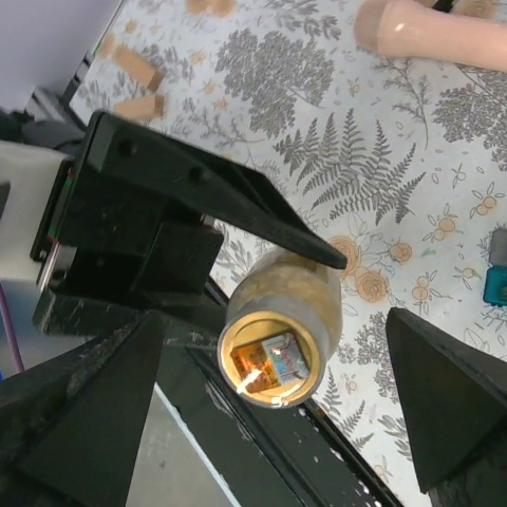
The small translucent amber bottle sits 0.6 in from the gripper's fingertips.
